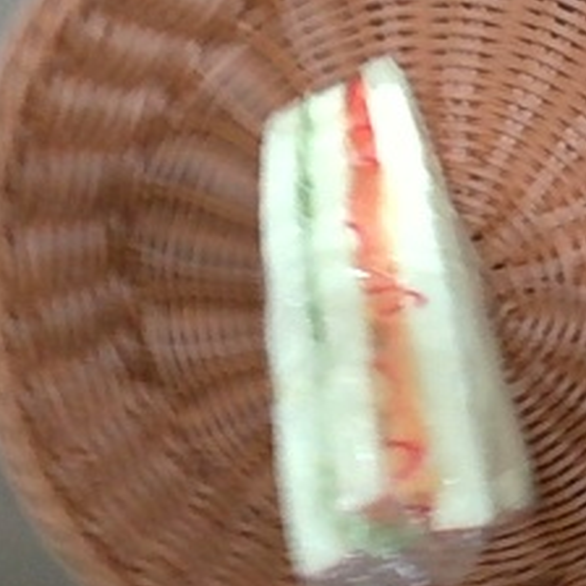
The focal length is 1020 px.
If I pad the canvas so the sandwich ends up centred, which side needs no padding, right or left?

left

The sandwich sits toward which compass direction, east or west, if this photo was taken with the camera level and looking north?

east

